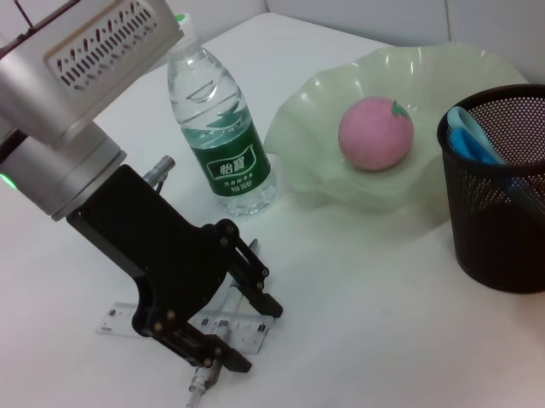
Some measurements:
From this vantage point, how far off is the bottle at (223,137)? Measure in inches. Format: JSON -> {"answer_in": 16.4}
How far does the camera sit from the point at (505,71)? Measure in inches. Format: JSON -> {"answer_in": 17.0}
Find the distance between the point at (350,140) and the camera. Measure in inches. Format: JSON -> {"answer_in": 17.3}
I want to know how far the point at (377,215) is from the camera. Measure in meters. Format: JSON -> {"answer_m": 0.419}
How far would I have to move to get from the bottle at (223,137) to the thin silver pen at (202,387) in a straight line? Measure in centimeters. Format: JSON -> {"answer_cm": 19.0}
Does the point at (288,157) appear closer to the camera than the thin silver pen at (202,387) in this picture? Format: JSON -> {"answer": false}
